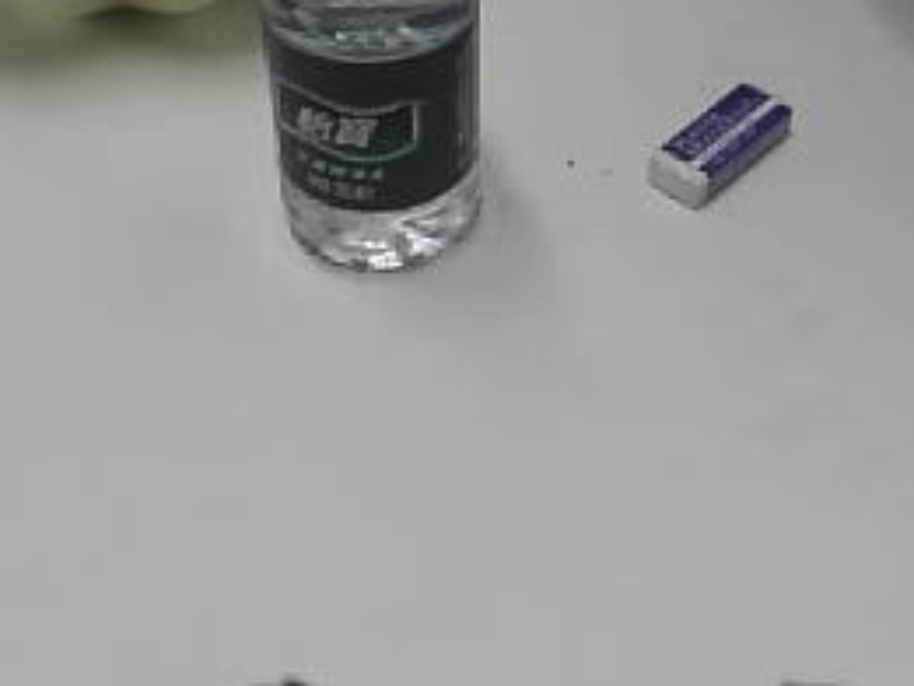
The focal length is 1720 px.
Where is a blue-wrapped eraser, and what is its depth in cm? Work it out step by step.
Pixel: (747, 124)
Edge pixels: (664, 192), (772, 102)
Apparent span = √((772 - 664)² + (192 - 102)²) = 141 px
True span ≈ 4.5 cm
Depth = focal length × true span / apparent span = 1720 × 4.5 / 141 = 54.9 cm
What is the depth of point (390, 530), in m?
0.43
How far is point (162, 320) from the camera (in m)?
0.48
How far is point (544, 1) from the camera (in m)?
0.58
